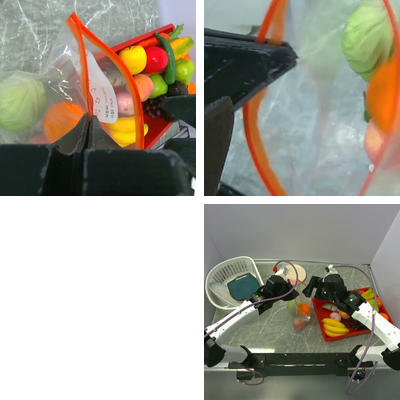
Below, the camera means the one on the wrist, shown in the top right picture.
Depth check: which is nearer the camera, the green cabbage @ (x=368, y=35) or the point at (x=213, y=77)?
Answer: point at (x=213, y=77)
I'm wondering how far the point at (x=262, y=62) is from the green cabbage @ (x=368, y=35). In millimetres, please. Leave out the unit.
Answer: 159
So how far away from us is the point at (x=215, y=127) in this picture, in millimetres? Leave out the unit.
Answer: 135
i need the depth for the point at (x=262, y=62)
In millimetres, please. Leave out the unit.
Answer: 200
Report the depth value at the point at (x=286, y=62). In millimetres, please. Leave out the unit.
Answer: 205
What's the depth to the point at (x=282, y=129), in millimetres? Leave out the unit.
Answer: 535
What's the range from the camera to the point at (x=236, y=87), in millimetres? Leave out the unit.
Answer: 202
